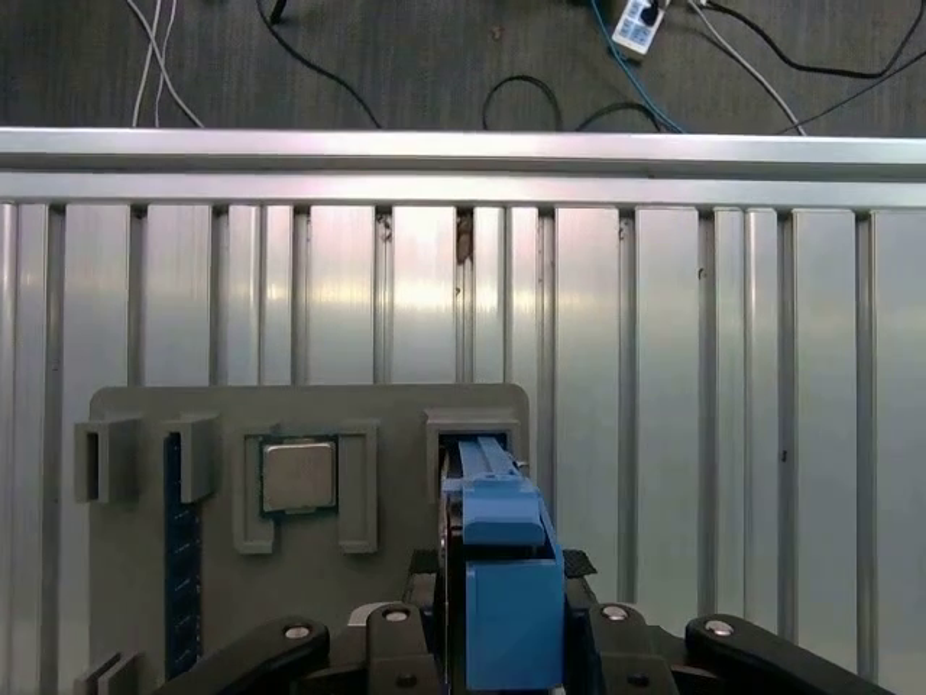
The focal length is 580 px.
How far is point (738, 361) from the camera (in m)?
0.284
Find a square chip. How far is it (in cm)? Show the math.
Location: (298, 474)
Endpoints: (262, 476), (334, 476)
Size in pixels = 334 - 262 = 72 px
Real size ~ 3.2 cm
Distance from the camera = focal length * real size / size in pixels = 580 * 3.2 / 72 = 25.8 cm
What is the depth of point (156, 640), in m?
0.265
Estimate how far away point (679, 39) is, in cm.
115.1
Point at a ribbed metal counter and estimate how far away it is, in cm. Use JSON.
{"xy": [693, 364], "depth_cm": 28.3}
